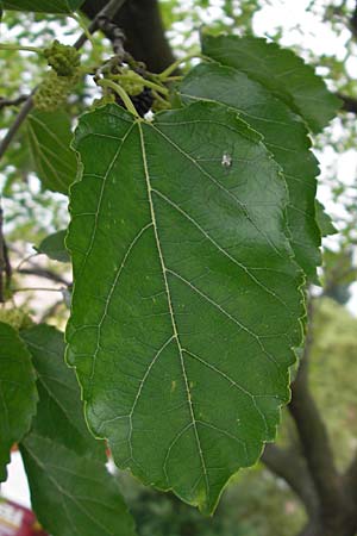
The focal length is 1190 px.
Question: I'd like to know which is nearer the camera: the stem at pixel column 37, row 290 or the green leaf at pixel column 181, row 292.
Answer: Should be the green leaf.

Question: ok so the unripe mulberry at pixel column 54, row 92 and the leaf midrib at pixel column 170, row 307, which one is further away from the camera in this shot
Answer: That's the unripe mulberry.

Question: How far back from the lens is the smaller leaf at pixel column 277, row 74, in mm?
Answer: The smaller leaf at pixel column 277, row 74 sits about 423 millimeters away.

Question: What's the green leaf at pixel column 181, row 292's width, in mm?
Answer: Somewhere near 64 millimeters.

